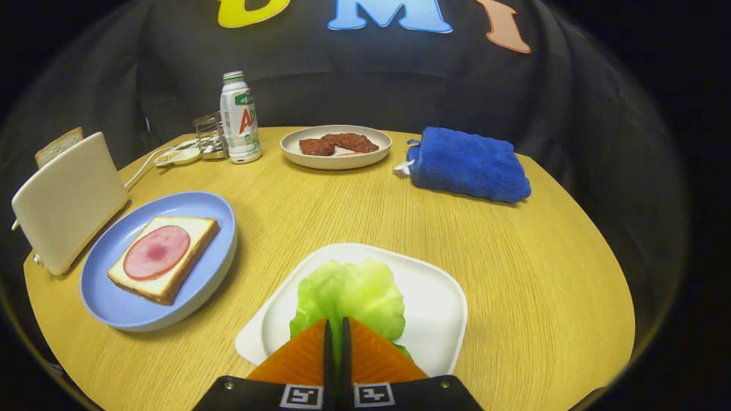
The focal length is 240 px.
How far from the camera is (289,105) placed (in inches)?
25.25

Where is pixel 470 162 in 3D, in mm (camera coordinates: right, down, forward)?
(150, -72, 311)

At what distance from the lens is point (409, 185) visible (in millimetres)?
343

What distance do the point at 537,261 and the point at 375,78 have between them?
0.617 metres

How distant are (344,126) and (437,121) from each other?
0.303m

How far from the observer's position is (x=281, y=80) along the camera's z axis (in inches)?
23.22

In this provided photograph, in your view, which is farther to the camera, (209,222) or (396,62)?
(396,62)

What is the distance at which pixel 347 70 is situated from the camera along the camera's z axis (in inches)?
22.36

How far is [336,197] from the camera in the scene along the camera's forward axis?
31.1 cm

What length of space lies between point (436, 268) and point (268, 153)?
0.399 metres

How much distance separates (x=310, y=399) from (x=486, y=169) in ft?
1.125

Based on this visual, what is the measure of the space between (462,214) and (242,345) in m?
0.289

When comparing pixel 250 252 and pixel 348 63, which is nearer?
pixel 250 252

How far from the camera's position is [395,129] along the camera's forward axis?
0.665 metres

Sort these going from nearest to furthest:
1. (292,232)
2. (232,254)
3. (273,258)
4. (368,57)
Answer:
(232,254) < (273,258) < (292,232) < (368,57)

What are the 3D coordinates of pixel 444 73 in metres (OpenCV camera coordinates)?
(0.232, -0.430, 0.545)

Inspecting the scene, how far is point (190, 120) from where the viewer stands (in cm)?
67.4

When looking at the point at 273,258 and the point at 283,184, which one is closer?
the point at 273,258

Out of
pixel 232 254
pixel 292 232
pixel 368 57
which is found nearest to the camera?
pixel 232 254

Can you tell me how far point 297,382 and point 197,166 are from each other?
0.497m

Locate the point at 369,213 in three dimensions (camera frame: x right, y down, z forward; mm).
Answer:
(5, 11, 285)

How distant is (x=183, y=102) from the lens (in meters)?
0.622

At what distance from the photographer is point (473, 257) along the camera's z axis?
23.1 centimetres
